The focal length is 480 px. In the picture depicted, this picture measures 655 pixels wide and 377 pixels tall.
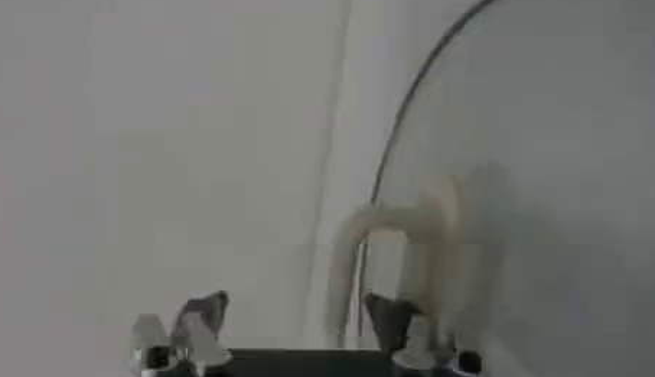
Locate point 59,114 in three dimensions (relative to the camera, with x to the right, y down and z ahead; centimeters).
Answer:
(-26.0, -7.2, 43.6)

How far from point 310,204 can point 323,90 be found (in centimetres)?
12.1

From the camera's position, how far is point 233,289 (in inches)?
20.34

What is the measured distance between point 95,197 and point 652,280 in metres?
0.454

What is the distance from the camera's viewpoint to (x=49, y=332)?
478mm

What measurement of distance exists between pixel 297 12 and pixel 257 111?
10.6 cm

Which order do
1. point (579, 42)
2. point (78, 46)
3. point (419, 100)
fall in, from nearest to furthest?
1. point (579, 42)
2. point (419, 100)
3. point (78, 46)

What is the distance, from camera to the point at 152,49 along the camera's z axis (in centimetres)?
44.4

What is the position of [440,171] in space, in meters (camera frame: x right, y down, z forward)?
(0.062, -0.010, 0.271)

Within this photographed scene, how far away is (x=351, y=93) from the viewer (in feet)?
1.449

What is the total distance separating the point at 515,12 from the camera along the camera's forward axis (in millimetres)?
212

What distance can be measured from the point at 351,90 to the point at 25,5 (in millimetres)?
311

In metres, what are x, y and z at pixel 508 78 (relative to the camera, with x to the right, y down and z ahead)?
(0.078, -0.048, 0.215)

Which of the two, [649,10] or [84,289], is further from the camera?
[84,289]

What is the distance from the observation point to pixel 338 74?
0.487 metres

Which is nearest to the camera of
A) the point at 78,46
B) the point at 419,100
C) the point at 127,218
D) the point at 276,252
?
the point at 419,100

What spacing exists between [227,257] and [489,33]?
0.364 meters

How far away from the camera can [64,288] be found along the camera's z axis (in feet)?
1.549

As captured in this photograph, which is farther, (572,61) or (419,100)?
(419,100)

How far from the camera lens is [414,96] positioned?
307mm

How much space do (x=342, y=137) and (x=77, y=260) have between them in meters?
0.300

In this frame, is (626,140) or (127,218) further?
(127,218)

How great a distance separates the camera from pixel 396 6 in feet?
1.146
